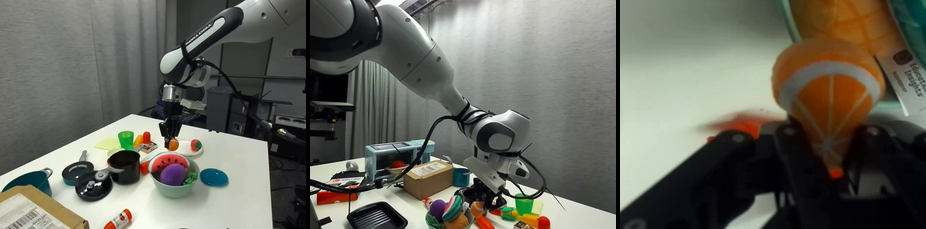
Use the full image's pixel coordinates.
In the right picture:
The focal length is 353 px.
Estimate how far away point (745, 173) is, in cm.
11.8
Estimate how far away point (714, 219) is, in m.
0.11
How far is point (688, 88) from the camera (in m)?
0.26
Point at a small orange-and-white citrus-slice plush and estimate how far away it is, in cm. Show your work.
Position in the image: (829, 86)
Endpoints: (797, 120), (875, 61)
Span in the image = √((875 - 797)² + (120 - 61)²) = 98 px
Physical span ≈ 4.0 cm
Depth = focal length × physical span / span in the image = 353 × 4.0 / 98 = 14.4 cm
